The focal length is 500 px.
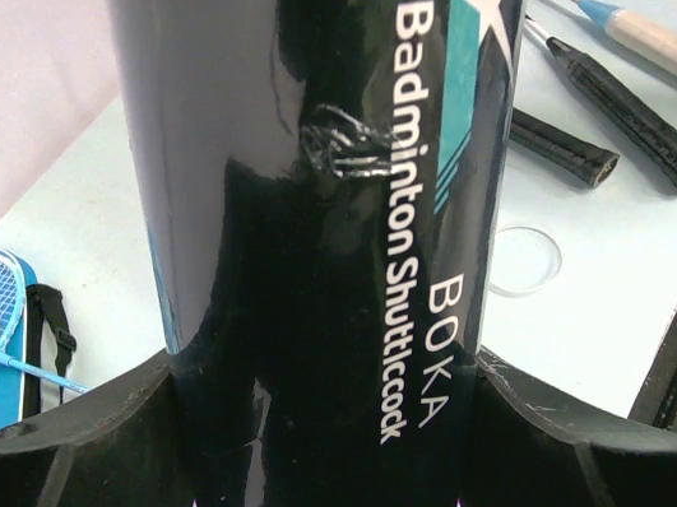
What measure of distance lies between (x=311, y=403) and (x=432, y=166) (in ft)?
0.14

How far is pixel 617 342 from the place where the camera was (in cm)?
34.2

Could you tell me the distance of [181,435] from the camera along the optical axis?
70 millimetres

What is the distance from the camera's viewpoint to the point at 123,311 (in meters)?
0.49

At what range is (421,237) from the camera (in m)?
0.07

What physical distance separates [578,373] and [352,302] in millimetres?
319

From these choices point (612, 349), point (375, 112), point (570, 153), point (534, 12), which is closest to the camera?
point (375, 112)

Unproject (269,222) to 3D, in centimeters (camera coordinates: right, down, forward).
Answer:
(-1.0, -0.4, 7.1)

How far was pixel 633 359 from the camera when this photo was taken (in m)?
0.33

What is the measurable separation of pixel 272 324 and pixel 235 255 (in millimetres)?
12

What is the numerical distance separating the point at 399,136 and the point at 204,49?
0.03 m

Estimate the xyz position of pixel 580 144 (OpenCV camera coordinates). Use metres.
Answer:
(0.197, -0.088, 0.408)

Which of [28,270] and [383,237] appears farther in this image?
[28,270]

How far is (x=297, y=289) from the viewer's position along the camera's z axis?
0.07m

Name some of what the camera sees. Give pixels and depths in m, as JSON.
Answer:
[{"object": "tube", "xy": [306, 222], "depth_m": 0.070}]

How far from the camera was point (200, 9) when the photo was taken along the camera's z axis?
0.209 feet

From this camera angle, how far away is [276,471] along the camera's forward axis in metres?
0.09

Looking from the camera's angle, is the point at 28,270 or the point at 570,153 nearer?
the point at 570,153
